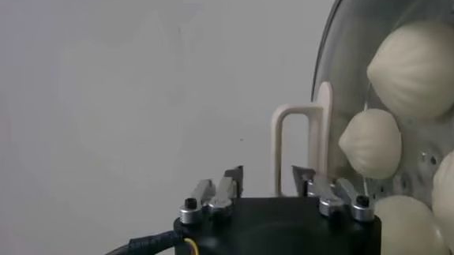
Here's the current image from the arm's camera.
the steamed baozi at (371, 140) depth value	0.263 meters
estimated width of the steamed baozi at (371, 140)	0.060 meters
